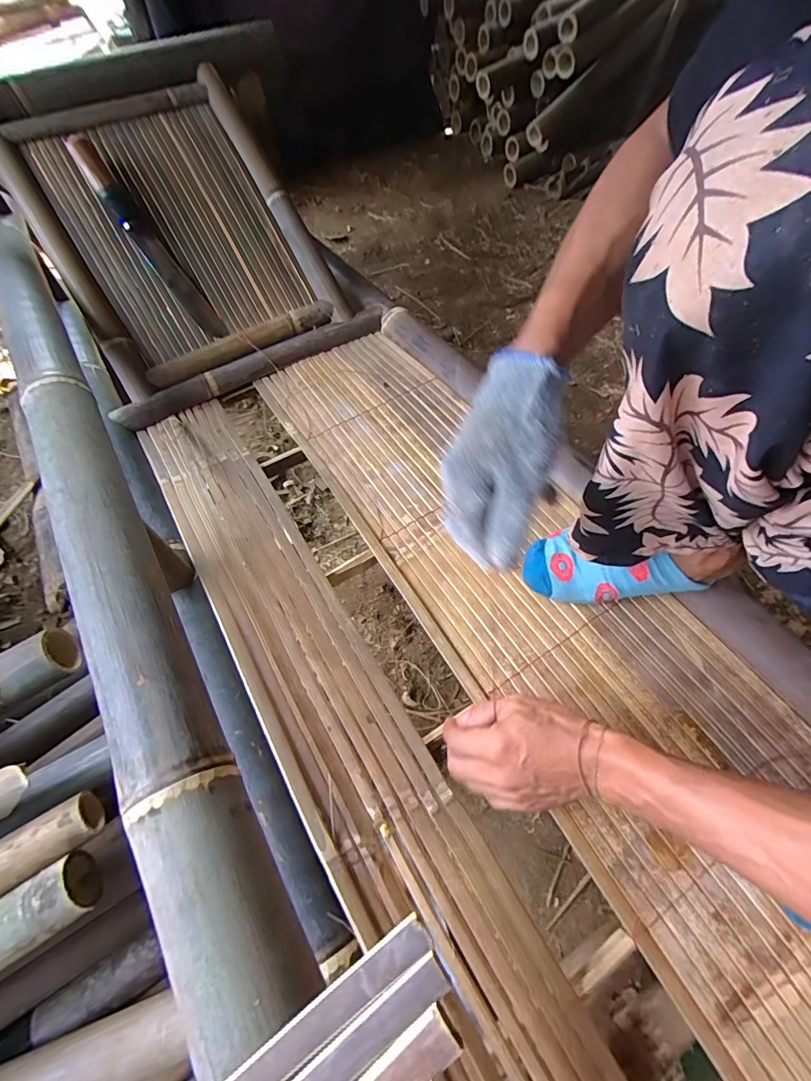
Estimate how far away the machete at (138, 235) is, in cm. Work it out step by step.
Endpoints: (67, 137), (224, 338)
True size ≈ 40.8 cm
Apparent size = √((224 - 67)² + (338 - 137)²) = 255 px
Focal length ≈ 440 px
Distance = focal length · true size / apparent size = 440 · 40.8 / 255 = 70.4 cm
